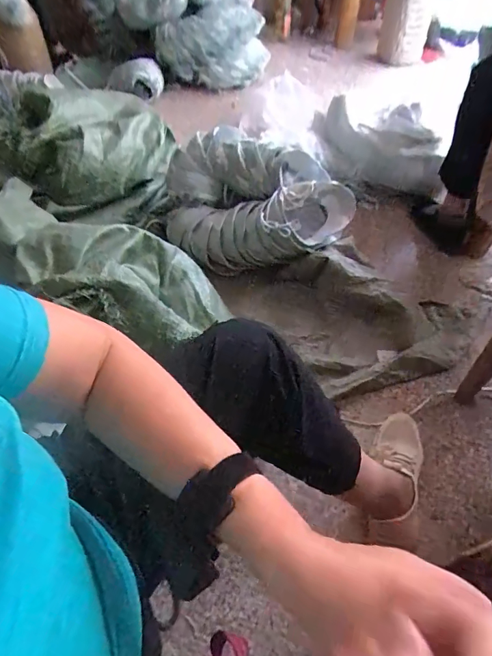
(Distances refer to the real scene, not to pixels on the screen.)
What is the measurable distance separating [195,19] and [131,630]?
1.97 m

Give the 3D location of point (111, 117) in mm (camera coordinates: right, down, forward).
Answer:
(-407, -634, 1304)

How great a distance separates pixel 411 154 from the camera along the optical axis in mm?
1263

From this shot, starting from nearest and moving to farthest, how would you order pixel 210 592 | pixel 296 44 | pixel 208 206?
pixel 210 592 → pixel 208 206 → pixel 296 44

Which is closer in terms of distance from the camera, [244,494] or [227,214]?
[244,494]

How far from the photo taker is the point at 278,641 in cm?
66.6

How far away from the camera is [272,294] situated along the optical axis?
45.25 inches

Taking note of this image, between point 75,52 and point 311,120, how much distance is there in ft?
3.66

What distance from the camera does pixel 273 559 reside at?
0.27 meters

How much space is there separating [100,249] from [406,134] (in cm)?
94.4

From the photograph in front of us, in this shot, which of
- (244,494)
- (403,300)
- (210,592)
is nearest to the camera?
(244,494)

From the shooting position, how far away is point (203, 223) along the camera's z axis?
1113mm

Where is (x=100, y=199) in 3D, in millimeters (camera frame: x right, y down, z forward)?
(-400, -353, 1186)

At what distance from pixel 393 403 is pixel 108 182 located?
916 mm

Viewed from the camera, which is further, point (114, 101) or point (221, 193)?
point (114, 101)

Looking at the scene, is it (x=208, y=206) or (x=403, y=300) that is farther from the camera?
(x=208, y=206)

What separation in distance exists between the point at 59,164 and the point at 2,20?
3.470 ft

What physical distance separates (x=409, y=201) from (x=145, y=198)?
824 millimetres

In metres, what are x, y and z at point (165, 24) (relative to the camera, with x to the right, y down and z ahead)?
(-0.325, -1.215, 1.733)

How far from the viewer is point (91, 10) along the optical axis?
1815mm

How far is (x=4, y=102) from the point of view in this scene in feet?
5.46

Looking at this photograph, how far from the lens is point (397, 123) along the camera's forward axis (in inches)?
48.41

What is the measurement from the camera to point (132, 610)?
33.2 centimetres
